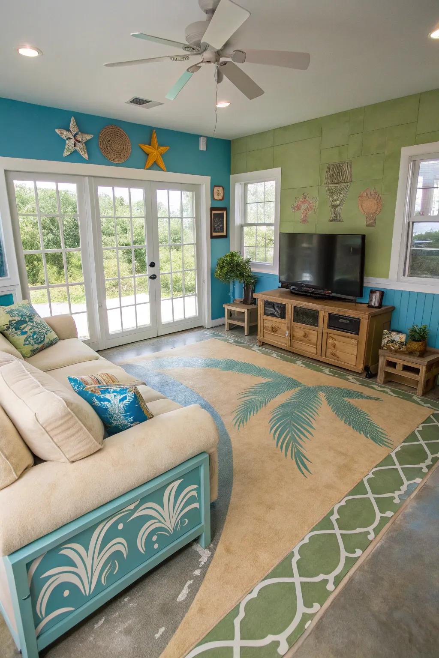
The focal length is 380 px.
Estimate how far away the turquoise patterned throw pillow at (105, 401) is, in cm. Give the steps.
Endpoints: (68, 376), (113, 435)
Real size ≈ 33.9 cm
Size in pixels = sqrt((113 - 68)^2 + (435 - 376)^2) = 74 px
Distance = focal length * real size / size in pixels = 380 * 33.9 / 74 = 174.1 cm
